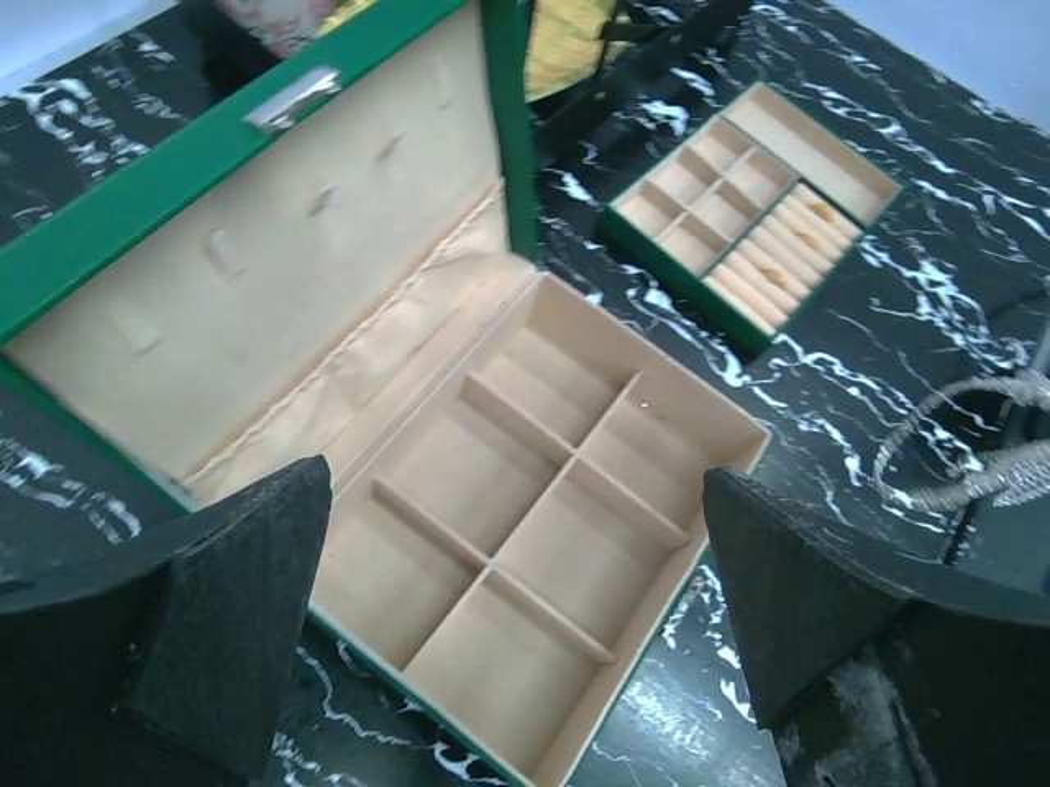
1. How far back from the lens is the box at <745, 220>, in centimetres? Leave out the unit.
50.0
2. would the box at <745, 220> be more than 20 centimetres across
No.
